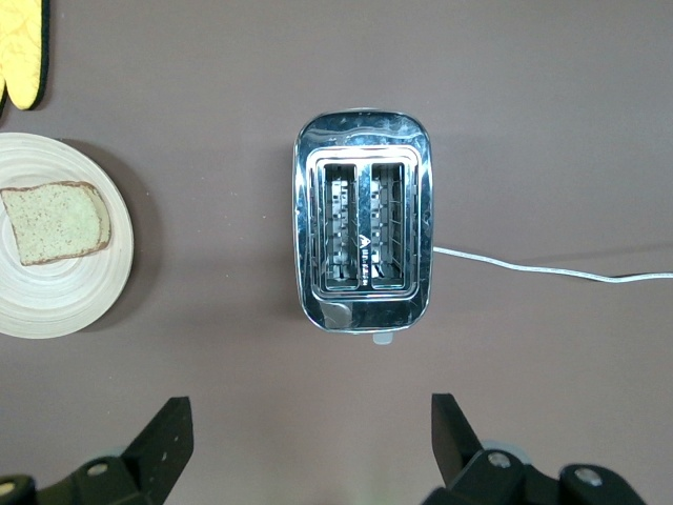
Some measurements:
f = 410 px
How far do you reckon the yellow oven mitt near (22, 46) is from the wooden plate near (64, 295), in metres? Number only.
0.361
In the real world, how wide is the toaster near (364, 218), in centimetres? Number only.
15.4
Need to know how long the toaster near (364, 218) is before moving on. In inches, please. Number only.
9.7
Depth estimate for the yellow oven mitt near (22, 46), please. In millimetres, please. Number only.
570
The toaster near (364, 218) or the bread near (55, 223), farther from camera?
bread
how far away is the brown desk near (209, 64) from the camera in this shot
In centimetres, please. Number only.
59.5
